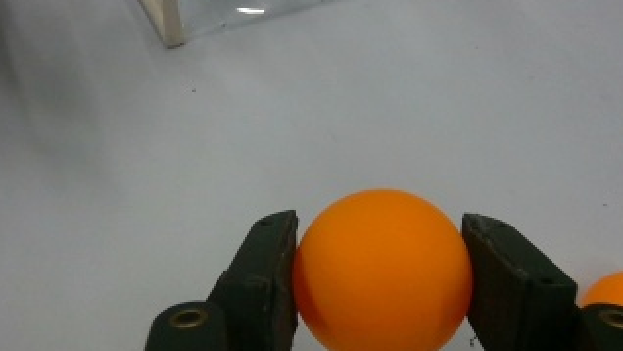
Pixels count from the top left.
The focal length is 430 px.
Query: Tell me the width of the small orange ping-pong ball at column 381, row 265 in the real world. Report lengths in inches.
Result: Around 1.4 inches.
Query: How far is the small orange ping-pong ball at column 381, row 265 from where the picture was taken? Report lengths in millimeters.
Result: Around 79 millimeters.
